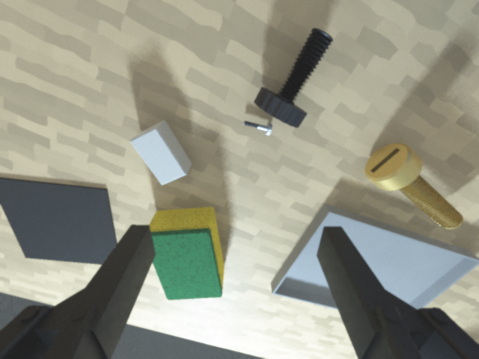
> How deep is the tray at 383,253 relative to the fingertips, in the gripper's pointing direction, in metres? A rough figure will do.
0.10
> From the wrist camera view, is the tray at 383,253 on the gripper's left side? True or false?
False.
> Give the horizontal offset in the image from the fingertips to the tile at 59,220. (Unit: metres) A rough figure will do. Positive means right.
-0.19
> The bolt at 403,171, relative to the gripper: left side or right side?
right
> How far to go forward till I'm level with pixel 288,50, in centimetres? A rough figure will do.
10
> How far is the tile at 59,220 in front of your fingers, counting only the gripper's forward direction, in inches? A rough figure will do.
4
